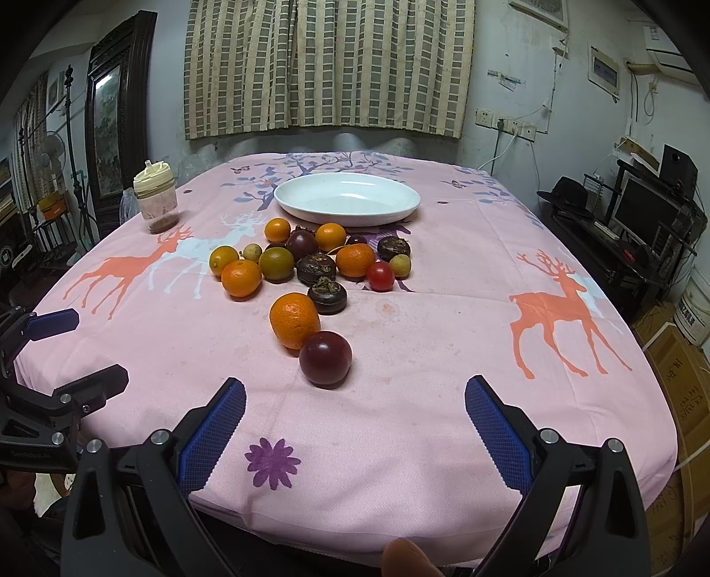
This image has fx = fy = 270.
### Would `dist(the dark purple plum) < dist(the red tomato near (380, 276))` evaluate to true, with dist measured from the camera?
Yes.

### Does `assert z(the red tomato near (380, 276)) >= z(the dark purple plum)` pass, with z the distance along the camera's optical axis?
Yes.

